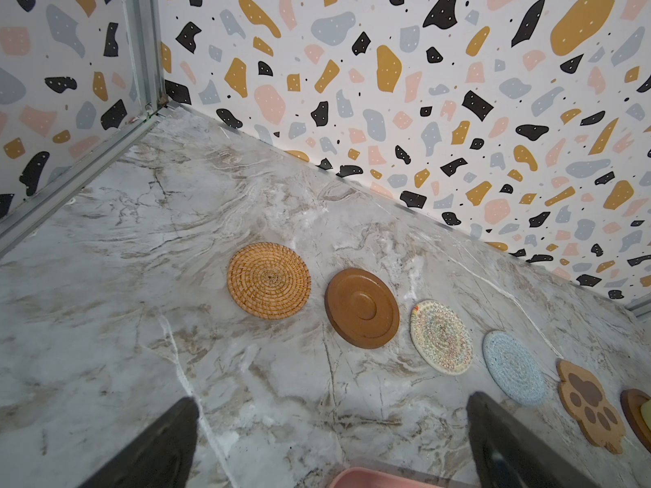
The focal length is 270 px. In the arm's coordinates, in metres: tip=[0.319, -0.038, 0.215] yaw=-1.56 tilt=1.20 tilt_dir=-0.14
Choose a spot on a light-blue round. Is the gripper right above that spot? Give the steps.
Light-blue round: pixel (513, 368)
Where the gripper would land: (242, 473)
Gap right in the image ≈ 0.379 m
Gap up in the image ≈ 0.126 m
Image right, in the arm's axes = (cos(yaw), sin(yaw)) = (cos(-1.56), sin(-1.56)) = (0.011, -1.000)
Image up, in the arm's axes = (-sin(yaw), cos(yaw)) = (1.000, 0.011)
Move = gap right · image right + gap up · image up = 0.379 · (0.011, -1.000) + 0.126 · (1.000, 0.011) = (0.130, -0.378) m
Target = tip + move = (0.319, -0.038) + (0.130, -0.378) = (0.449, -0.416) m
Length of the move = √(0.130² + (-0.378)²) = 0.400 m
Lined up (within 0.02 m)? 0.400 ≥ 0.02, so no
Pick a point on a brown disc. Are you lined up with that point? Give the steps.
Brown disc: pixel (361, 307)
Where the gripper would land: (242, 473)
Gap right in the image ≈ 0.124 m
Gap up in the image ≈ 0.173 m
Image right, in the arm's axes = (cos(yaw), sin(yaw)) = (cos(-1.56), sin(-1.56)) = (0.011, -1.000)
Image up, in the arm's axes = (-sin(yaw), cos(yaw)) = (1.000, 0.011)
Move = gap right · image right + gap up · image up = 0.124 · (0.011, -1.000) + 0.173 · (1.000, 0.011) = (0.174, -0.122) m
Target = tip + move = (0.319, -0.038) + (0.174, -0.122) = (0.493, -0.160) m
Length of the move = √(0.174² + (-0.122)²) = 0.213 m
Lined up (within 0.02 m)? 0.213 ≥ 0.02, so no
